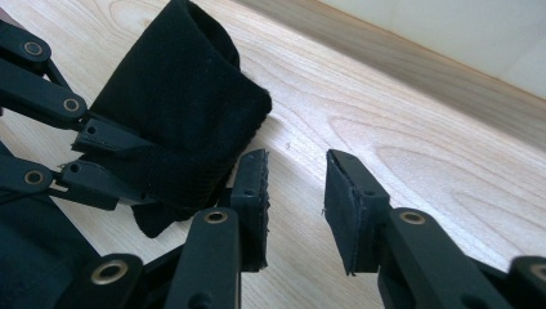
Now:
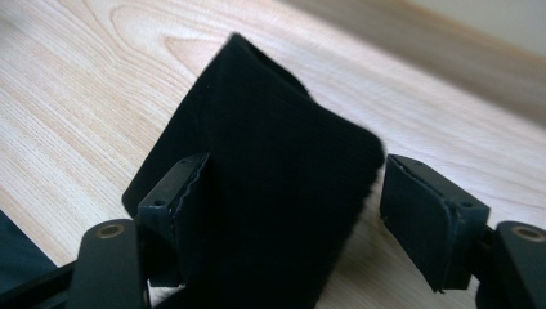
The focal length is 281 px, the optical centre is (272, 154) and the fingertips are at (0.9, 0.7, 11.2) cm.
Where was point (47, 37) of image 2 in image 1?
[60, 20]
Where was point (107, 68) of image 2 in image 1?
[100, 41]
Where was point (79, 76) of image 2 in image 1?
[79, 46]
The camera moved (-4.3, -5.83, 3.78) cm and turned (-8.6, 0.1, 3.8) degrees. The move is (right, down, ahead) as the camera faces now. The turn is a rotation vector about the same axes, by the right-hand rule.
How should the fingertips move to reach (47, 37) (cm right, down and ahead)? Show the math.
Same point in image 1: (60, 20)
Lens distortion: small
Without the rotation = (60, 20) rotated by (8.6, -0.1, -3.8) degrees = (30, -20)
Parallax in y = -20 - 37 = -57 px
Pixels from centre = -20 - 154 = -174 px
Depth = (focal length · move down - pixels from centre · move ahead) / parallax = (281 · (-5.83) - (-174) · 3.78) / (-57) = (-1638.23 - (-657.72)) / (-57) = -980.51 / (-57) = 17.2 cm
Right of the camera ≈ -14.0 cm
Down from the camera ≈ -7.2 cm
From the fingertips = (right, down, depth) - fingertips = (-14.0, -7.2, 17.2) - (0.9, 0.7, 11.2) = (-14.9, -7.9, 6.0) cm
Would closing now pinch that exact spot? no
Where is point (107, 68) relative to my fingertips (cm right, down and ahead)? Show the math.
Same point in image 1: (100, 41)
Lens distortion: small
Without the rotation = (100, 41) rotated by (8.6, -0.1, -3.8) degrees = (78, 1)
Parallax in y = 1 - 68 = -67 px
Pixels from centre = 1 - 154 = -153 px
Depth = (focal length · move down - pixels from centre · move ahead) / parallax = (281 · (-5.83) - (-153) · 3.78) / (-67) = (-1638.23 - (-578.34)) / (-67) = -1059.89 / (-67) = 15.8 cm
Right of the camera = (x - centre x) · depth / focal length = (107 - 272) · 15.8 / 281 = -9.3 cm
Down from the camera = (y - centre y) · depth / focal length = (68 - 154) · 15.8 / 281 = -4.8 cm
From the fingertips = (right, down, depth) - fingertips = (-9.3, -4.8, 15.8) - (0.9, 0.7, 11.2) = (-10.2, -5.5, 4.6) cm
Would closing now pinch that exact spot? no
